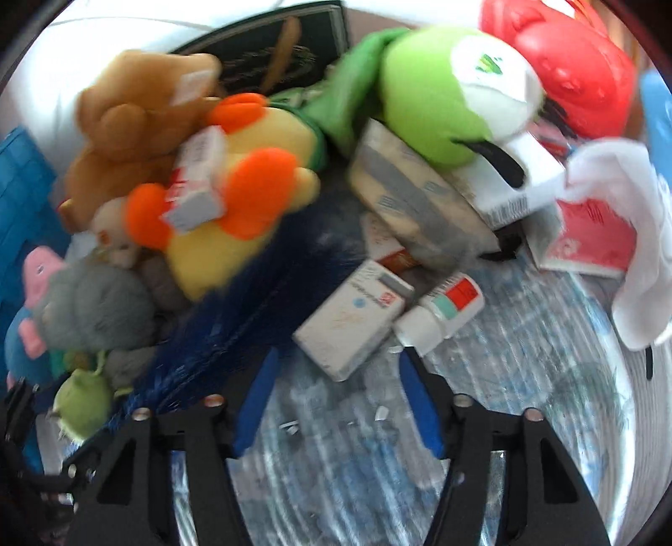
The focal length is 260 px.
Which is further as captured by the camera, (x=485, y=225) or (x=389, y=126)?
(x=389, y=126)

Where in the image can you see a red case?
(571,71)

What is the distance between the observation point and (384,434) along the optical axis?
0.403ft

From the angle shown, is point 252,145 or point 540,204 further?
point 252,145

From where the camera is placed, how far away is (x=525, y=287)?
0.148 meters

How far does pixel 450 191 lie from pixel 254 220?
0.104 metres

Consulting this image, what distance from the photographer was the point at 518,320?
13.9cm

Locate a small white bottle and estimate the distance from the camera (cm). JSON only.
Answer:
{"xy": [441, 311], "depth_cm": 12.8}

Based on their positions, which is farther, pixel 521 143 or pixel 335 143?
pixel 335 143

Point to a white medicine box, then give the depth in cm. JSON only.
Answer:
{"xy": [353, 315], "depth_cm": 13.0}

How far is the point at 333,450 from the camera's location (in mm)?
122

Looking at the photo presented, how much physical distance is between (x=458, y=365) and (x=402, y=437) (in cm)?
5.3

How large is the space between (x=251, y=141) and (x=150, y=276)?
0.396 feet

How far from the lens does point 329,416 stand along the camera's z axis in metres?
0.132

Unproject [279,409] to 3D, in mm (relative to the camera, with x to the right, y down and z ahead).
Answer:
(-33, 73, 137)

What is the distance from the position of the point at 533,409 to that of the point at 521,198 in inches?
4.22

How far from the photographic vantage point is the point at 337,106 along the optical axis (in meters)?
0.157

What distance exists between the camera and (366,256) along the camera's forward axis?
0.177 meters

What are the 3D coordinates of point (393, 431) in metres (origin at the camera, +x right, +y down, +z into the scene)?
(0.032, 0.080, 0.123)

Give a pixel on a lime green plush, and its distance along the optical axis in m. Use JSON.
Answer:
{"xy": [441, 96], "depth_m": 0.102}

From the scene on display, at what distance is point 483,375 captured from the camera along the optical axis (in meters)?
0.128
